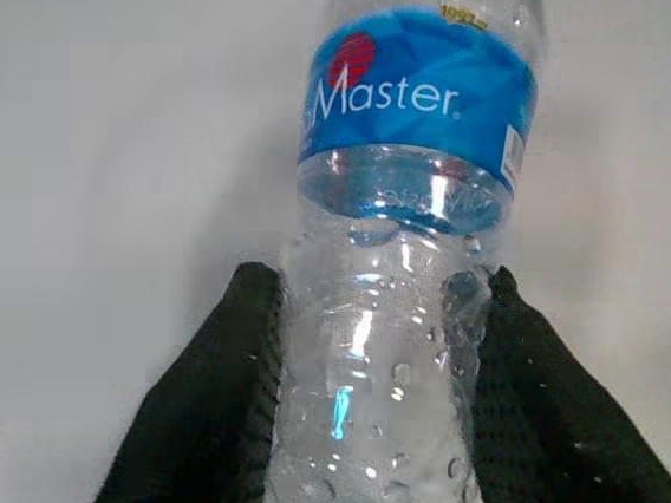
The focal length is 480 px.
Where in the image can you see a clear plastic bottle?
(411, 193)

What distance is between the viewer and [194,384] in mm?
65

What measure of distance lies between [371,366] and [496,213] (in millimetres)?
40

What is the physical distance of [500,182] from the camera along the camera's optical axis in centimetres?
9.3

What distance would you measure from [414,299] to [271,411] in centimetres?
3.2

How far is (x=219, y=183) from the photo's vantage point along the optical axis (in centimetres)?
18.4

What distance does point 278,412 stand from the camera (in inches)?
3.45

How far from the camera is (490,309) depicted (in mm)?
87

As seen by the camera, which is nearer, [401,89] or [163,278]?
[401,89]

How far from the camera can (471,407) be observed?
84 mm

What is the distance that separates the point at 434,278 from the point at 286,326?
0.029 meters

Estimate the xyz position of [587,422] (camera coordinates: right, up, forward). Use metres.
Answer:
(0.032, -0.022, 0.062)

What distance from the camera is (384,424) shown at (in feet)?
0.260

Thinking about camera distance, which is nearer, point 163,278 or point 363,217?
point 363,217

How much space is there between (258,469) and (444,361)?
35 millimetres

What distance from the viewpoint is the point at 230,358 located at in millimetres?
69

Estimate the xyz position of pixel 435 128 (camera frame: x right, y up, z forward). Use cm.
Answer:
(1.8, 2.3, 8.8)
